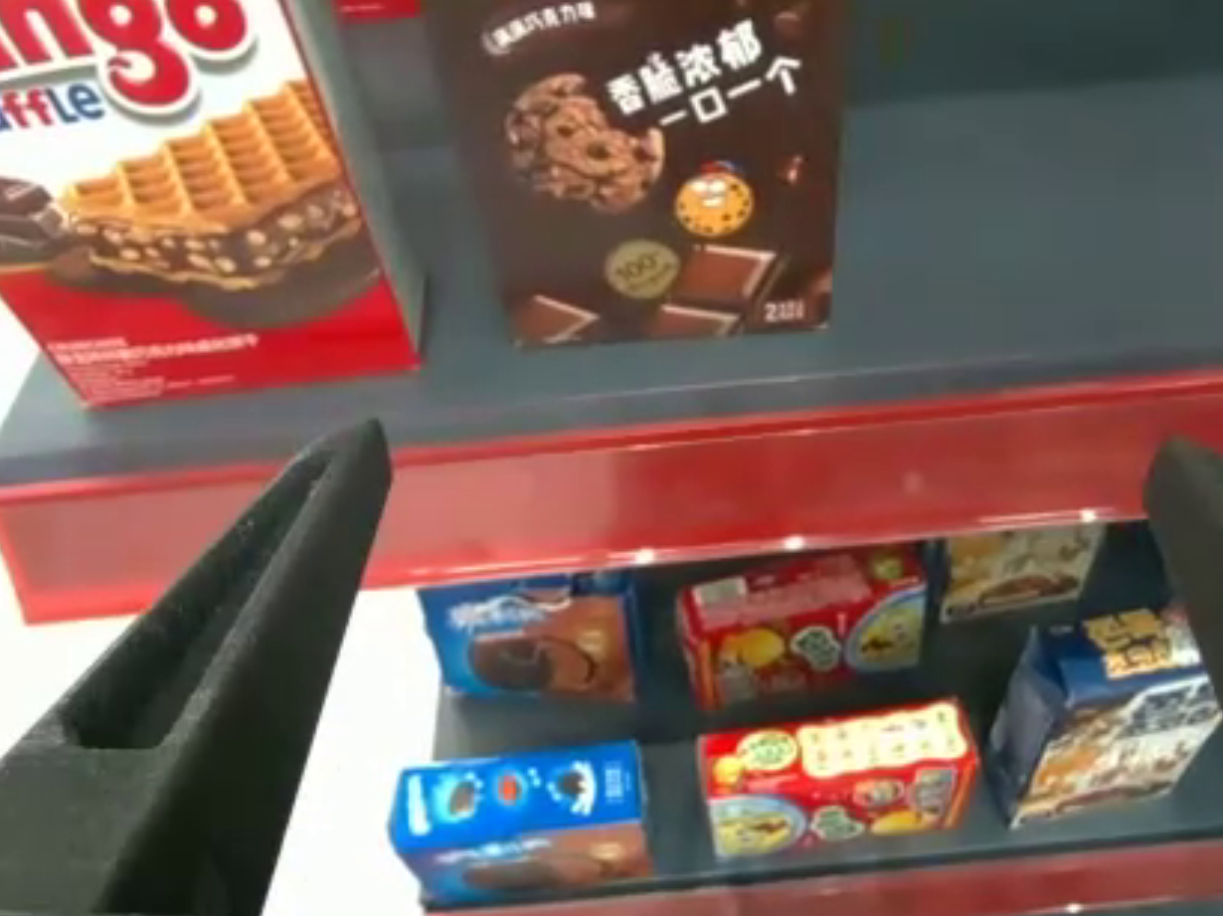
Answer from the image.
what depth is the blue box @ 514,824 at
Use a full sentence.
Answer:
From where the picture was taken, the blue box @ 514,824 is about 47.3 cm away.
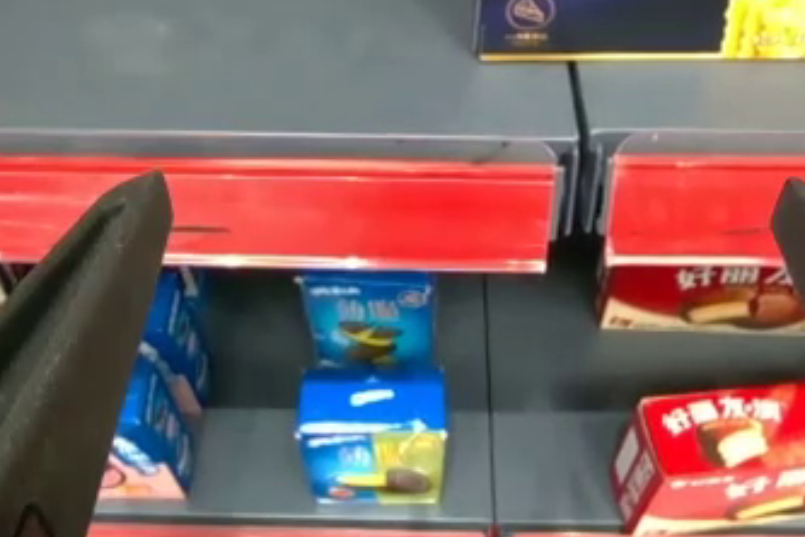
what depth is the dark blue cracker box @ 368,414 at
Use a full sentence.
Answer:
From where the picture was taken, the dark blue cracker box @ 368,414 is about 51.0 cm away.
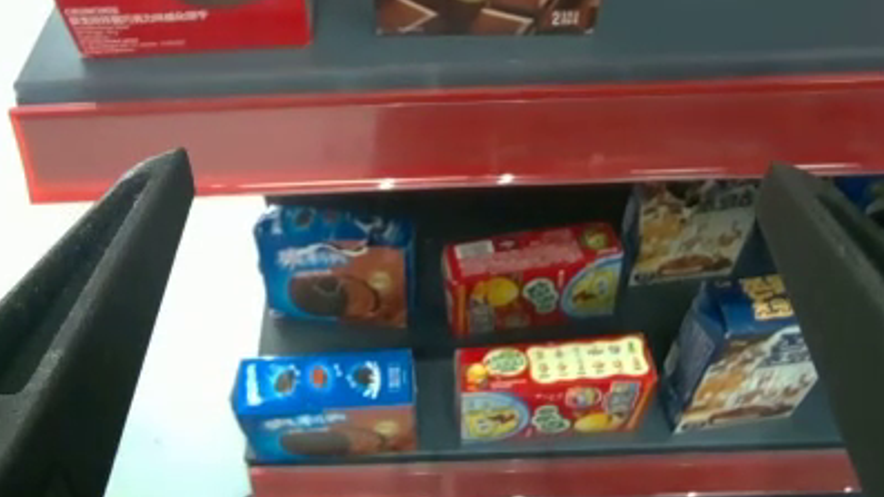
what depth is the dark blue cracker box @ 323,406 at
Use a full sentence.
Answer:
From where the picture was taken, the dark blue cracker box @ 323,406 is about 49.0 cm away.
